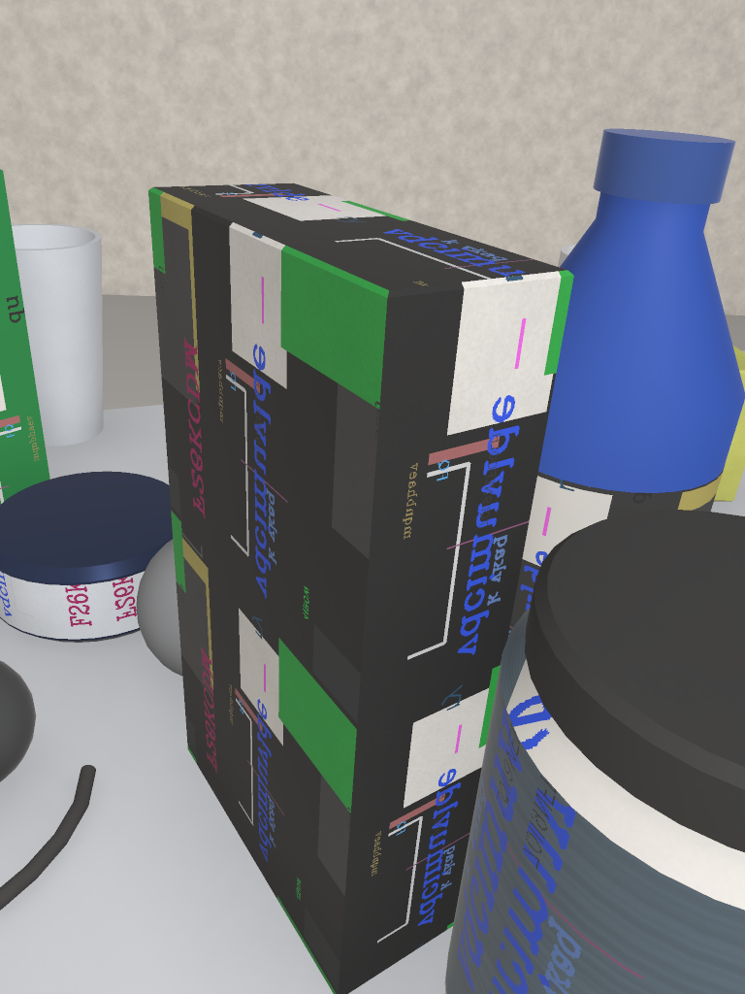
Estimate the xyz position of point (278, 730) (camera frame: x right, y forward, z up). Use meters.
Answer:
(-0.022, 0.189, -0.055)

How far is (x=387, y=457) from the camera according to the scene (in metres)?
0.126

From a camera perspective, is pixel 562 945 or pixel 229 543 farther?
pixel 229 543

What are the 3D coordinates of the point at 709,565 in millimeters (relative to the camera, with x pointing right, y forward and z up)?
(64, 152, -13)

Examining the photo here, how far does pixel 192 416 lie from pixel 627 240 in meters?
0.111

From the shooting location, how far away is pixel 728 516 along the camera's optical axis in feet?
0.556

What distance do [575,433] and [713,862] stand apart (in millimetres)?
105

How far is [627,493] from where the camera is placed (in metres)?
0.197

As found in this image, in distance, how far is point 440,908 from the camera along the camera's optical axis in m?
0.208

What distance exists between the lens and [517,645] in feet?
0.509

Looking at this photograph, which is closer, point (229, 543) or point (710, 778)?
point (710, 778)

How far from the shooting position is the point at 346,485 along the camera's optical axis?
13.5cm

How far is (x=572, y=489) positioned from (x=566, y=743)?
84 millimetres

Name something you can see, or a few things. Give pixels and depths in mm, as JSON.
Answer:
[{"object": "can", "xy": [80, 553], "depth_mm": 301}]

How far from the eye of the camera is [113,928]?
211 millimetres

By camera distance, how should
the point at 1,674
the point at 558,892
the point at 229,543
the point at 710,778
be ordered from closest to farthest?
the point at 710,778
the point at 558,892
the point at 229,543
the point at 1,674

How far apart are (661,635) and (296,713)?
83 mm

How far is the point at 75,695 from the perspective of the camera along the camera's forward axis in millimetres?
285
